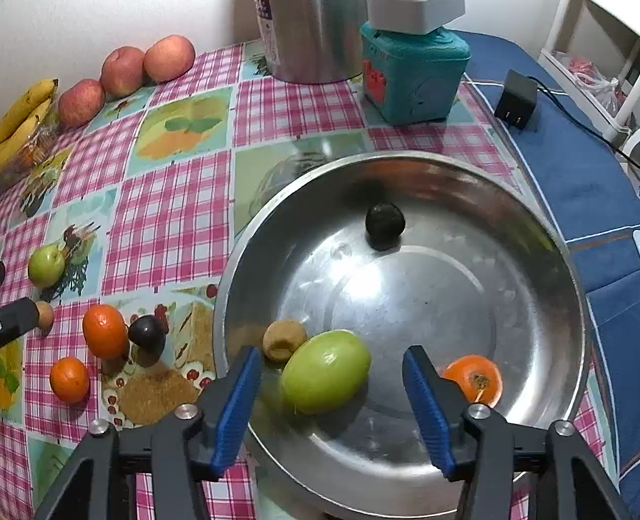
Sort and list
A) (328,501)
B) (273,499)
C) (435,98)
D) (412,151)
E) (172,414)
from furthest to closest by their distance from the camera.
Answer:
(435,98)
(412,151)
(273,499)
(328,501)
(172,414)

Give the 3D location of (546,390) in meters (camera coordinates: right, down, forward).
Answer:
(0.143, 0.081, 0.143)

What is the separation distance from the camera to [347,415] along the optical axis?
164mm

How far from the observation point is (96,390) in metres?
0.177

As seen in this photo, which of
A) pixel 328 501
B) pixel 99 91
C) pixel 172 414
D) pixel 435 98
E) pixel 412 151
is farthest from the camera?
pixel 99 91

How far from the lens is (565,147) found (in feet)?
0.806

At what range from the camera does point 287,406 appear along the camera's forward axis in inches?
6.48

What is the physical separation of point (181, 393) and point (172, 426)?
13.1cm

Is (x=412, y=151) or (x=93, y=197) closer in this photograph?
(x=412, y=151)

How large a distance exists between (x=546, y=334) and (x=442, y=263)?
9.1 cm

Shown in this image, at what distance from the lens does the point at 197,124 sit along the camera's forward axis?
282 millimetres

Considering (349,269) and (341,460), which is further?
(349,269)

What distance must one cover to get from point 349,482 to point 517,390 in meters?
0.120

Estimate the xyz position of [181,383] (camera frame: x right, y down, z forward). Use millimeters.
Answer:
(-93, 81, 179)

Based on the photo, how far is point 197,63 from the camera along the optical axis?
35.4cm

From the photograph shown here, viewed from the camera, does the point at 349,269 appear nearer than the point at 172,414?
No

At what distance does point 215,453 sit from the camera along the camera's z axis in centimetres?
6.3

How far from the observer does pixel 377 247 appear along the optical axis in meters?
0.209

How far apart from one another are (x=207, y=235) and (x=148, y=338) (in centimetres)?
8.9

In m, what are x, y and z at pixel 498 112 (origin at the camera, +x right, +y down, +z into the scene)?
(0.185, -0.158, 0.258)

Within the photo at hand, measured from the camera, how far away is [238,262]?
0.177 metres

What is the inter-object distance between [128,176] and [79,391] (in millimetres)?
209

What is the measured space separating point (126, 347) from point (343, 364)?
163mm
